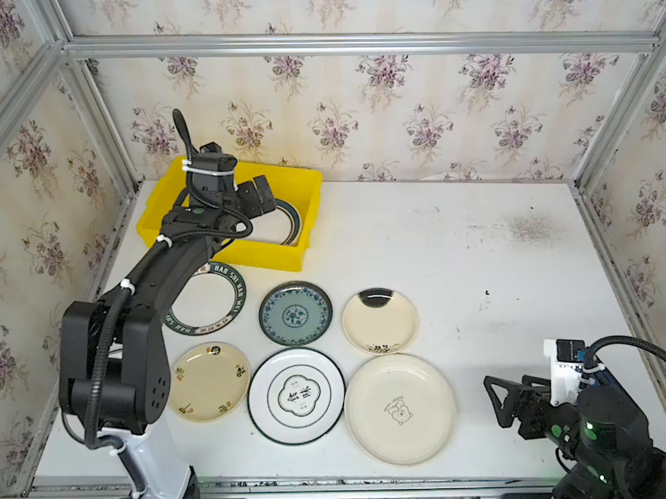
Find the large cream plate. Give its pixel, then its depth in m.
(401, 409), 0.859 m
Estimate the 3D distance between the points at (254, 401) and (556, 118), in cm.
94.0
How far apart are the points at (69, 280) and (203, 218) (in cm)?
53.4
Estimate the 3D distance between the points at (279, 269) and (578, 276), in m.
0.67
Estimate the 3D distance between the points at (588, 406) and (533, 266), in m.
0.57
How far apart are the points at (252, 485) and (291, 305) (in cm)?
33.9
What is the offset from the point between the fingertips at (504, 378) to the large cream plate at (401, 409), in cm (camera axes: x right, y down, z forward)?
-15.2, 8.8, 10.2
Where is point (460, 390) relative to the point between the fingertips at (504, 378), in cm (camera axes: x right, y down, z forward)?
-3.9, 6.2, 12.6
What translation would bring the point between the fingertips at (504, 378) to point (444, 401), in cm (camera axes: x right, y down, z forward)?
-7.4, 7.5, 10.5
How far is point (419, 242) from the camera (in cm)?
112.2
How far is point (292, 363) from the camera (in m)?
0.91
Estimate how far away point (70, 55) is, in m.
0.95
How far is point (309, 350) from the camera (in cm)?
92.0
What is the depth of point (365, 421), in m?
0.85
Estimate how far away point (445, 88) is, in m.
1.11
